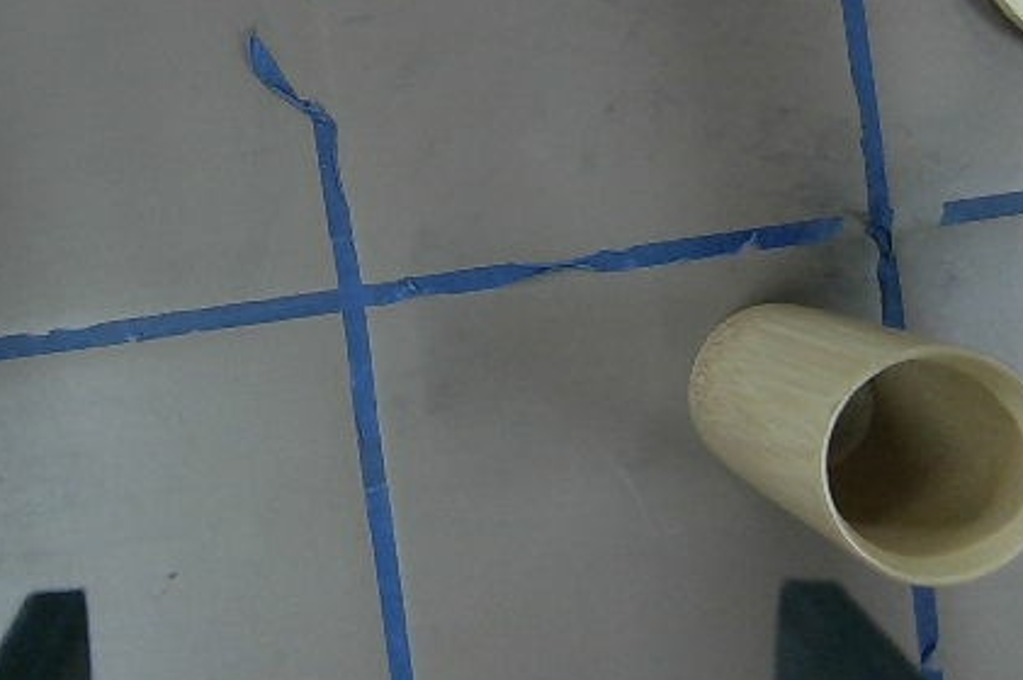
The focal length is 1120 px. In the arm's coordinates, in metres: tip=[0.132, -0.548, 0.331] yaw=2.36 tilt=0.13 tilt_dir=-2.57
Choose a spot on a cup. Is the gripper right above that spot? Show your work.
Cup: pixel (902, 443)
Going straight down, the gripper lands at: (354, 363)
Offset right in the image ≈ 0.223 m
Offset up in the image ≈ -0.034 m
Image right, in the arm's axes = (cos(yaw), sin(yaw)) = (cos(2.36), sin(2.36)) = (-0.710, 0.704)
Image up, in the arm's axes = (-sin(yaw), cos(yaw)) = (-0.704, -0.710)
Move = offset right × image right + offset up × image up = 0.223 × (-0.710, 0.704) + (-0.034) × (-0.704, -0.710) = (-0.134, 0.181) m
New position = tip + move = (0.132, -0.548) + (-0.134, 0.181) = (-0.002, -0.367) m
Distance to move = √((-0.134)² + 0.181²) = 0.225 m
Lined up (within 0.02 m)? 0.225 ≥ 0.02, so no
